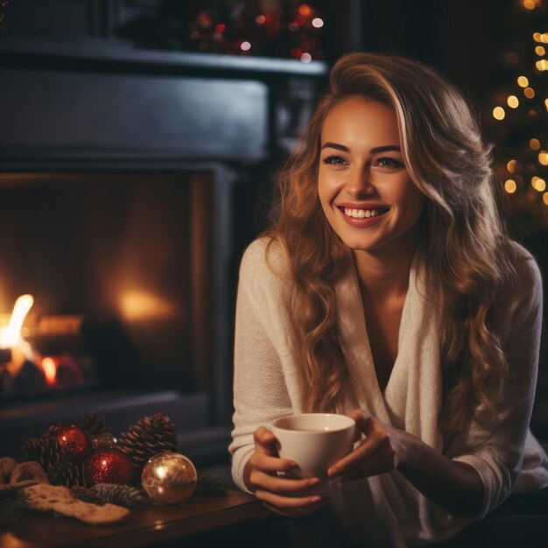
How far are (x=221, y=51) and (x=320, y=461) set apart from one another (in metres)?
1.86

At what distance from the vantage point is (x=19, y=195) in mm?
2520

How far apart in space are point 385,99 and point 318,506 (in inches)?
27.4

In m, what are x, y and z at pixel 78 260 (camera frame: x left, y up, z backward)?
(0.59, 0.04, -2.67)

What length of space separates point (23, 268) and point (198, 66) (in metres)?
0.77

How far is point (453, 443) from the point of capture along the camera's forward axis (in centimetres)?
152

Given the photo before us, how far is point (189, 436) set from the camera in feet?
8.62

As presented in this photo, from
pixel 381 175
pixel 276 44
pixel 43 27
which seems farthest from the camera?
pixel 276 44

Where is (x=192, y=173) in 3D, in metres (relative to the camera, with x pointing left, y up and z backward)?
(0.25, 0.31, -2.73)

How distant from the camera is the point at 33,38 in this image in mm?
2354

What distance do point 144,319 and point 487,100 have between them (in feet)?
4.76

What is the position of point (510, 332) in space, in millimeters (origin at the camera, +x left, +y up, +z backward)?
(-412, -101, -1552)

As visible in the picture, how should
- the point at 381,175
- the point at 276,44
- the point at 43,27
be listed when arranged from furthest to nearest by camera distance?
the point at 276,44, the point at 43,27, the point at 381,175

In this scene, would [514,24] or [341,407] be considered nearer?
[341,407]

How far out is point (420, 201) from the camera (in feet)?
5.02

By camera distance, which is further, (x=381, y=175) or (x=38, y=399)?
(x=38, y=399)

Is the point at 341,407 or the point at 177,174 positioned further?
the point at 177,174

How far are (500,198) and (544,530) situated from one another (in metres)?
0.68

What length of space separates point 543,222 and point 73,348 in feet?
5.10

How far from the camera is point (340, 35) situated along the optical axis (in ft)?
9.61

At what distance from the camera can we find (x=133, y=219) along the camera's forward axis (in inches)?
108

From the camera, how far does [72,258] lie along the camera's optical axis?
2.66m

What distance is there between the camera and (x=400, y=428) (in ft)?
5.16
